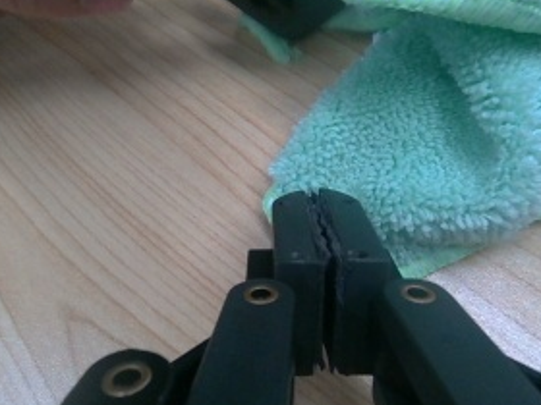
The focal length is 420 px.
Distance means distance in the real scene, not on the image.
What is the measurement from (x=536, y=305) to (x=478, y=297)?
0.013 meters

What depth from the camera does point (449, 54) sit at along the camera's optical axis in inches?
3.69

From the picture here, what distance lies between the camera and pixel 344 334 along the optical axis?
0.238 ft

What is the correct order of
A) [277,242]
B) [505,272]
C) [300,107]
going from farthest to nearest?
[300,107] → [505,272] → [277,242]

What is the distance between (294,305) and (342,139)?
4.8 cm

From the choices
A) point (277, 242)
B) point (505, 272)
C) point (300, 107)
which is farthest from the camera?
point (300, 107)

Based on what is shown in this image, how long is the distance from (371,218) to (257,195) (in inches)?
1.57

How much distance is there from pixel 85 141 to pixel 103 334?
66 millimetres

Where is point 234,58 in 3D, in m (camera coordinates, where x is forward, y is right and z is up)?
(0.149, -0.013, 0.051)

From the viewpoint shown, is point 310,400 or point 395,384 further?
point 310,400

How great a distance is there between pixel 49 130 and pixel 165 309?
8.0cm

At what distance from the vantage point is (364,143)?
3.90 inches

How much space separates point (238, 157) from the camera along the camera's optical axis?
130 millimetres

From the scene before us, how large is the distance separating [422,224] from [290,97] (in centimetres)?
6.8

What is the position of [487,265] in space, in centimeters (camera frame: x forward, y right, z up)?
(10.5, 5.5, -1.6)

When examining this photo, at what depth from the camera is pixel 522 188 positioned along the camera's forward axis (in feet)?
0.272

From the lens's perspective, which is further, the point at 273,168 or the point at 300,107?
the point at 300,107

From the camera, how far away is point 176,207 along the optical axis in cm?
12.5

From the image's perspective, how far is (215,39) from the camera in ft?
0.506

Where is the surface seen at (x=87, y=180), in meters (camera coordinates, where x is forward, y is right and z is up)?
(0.134, -0.058, 0.007)

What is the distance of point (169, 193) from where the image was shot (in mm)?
128

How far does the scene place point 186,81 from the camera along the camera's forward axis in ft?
0.482
